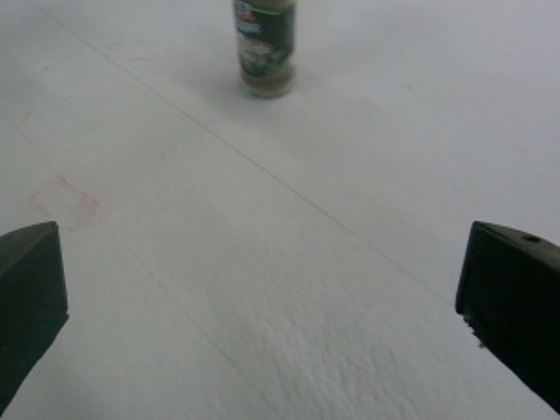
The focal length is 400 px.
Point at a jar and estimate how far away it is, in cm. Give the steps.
Location: (263, 42)
Edge pixels: (238, 45), (294, 45)
Span in the image = 294 - 238 = 56 px
Actual span ≈ 3.6 cm
Depth = focal length × actual span / span in the image = 400 × 3.6 / 56 = 25.7 cm
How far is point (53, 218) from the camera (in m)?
0.24
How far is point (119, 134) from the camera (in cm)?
27.4
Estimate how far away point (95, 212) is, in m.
0.24
